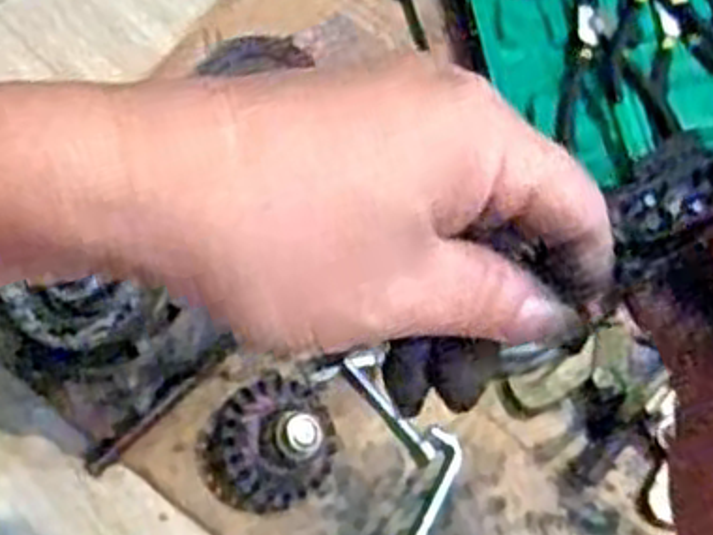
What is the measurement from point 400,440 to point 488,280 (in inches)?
21.01

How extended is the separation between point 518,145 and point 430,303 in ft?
0.136

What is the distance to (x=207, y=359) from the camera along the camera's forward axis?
84.6 centimetres

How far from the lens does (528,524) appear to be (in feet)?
2.654

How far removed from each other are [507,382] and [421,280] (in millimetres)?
561

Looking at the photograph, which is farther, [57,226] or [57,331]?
[57,331]

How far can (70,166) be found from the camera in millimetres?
263

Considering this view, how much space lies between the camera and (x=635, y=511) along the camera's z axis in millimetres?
808

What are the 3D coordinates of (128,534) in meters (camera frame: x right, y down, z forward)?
(-0.150, 0.175, 0.801)

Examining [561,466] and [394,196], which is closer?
[394,196]

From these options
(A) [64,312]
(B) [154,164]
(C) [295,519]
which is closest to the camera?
(B) [154,164]

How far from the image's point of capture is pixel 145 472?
0.818 m

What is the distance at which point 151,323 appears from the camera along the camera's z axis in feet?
2.289

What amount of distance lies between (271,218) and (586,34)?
0.686 metres

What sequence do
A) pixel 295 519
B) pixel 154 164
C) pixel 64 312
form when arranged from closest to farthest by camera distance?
pixel 154 164, pixel 64 312, pixel 295 519

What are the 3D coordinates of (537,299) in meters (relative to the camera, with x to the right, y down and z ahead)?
(0.046, 0.008, 0.314)

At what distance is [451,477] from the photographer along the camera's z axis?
81.5 centimetres

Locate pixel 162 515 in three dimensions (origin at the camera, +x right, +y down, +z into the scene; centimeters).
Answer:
(-12.8, 16.3, 80.6)

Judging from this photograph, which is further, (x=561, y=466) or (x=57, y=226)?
(x=561, y=466)

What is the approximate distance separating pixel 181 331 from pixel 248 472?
124 mm

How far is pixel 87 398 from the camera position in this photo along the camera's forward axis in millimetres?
830

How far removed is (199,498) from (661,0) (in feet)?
1.635

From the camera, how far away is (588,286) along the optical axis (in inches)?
12.43
